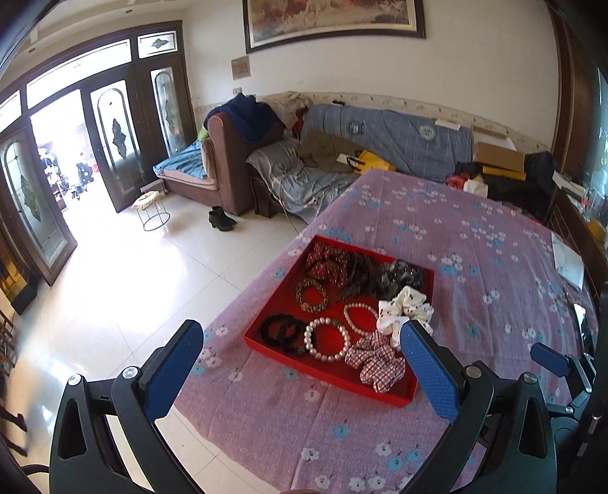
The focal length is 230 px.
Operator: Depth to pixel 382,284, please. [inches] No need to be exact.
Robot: around 13 inches
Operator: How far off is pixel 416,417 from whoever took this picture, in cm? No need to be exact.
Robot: around 22 centimeters
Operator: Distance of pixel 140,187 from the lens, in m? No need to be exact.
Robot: around 2.71 meters
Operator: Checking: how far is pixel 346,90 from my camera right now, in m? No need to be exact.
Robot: around 1.72 meters
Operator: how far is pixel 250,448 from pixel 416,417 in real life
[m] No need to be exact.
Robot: around 0.21 meters
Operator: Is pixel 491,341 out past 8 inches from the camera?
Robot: yes
